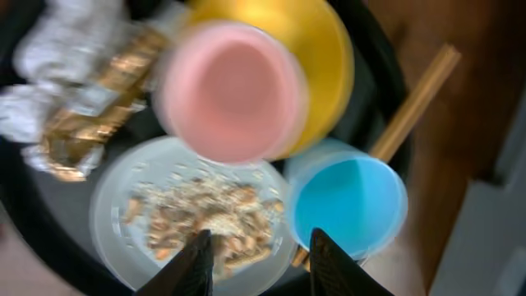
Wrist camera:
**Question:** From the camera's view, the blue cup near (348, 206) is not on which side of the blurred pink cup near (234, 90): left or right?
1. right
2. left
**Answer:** 2.

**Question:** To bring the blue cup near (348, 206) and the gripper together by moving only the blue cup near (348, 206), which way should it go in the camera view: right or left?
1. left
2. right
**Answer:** 1.

